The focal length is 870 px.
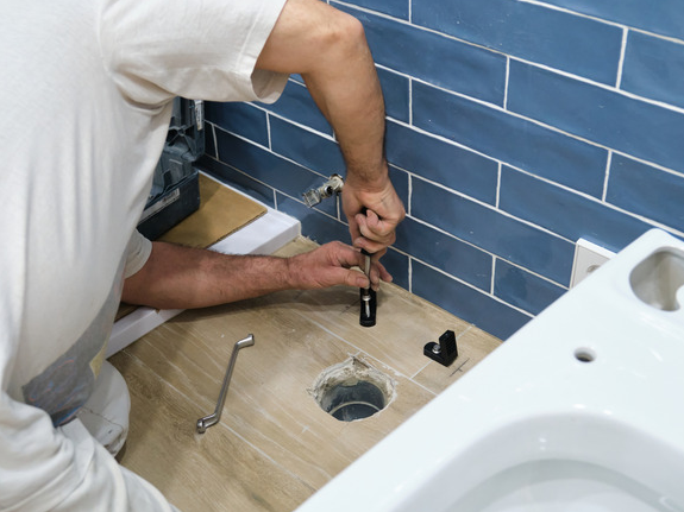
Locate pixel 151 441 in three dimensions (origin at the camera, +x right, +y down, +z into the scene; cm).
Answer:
(-28, 27, 127)

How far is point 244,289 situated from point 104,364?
27 centimetres

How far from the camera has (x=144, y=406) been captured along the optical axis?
4.36 feet

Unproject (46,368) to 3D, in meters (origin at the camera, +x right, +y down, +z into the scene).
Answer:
(-0.33, 0.13, 1.00)

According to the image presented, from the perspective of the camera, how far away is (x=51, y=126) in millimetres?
891

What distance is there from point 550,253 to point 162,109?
555 mm

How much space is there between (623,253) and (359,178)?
1.32ft

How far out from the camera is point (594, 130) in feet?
3.43

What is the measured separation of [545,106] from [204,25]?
1.41 ft

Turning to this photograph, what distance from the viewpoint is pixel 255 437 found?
4.13ft

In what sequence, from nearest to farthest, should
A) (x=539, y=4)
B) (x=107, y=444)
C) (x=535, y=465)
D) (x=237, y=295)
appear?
(x=535, y=465) → (x=539, y=4) → (x=107, y=444) → (x=237, y=295)

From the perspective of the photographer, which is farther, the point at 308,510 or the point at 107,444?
the point at 107,444

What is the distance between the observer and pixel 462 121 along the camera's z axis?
1.19 m

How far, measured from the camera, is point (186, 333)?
4.76ft

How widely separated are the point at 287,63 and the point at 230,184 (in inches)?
28.7

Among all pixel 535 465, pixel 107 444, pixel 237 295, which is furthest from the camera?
pixel 237 295

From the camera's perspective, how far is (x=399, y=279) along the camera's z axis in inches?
58.7

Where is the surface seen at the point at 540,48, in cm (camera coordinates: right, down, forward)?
(24, -25, 104)

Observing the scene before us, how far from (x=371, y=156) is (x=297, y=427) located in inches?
16.0

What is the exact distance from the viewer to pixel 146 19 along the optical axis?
92 cm

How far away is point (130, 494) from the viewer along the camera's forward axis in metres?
1.00

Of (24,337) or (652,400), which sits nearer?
(652,400)

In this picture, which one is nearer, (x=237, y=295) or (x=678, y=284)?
(x=678, y=284)
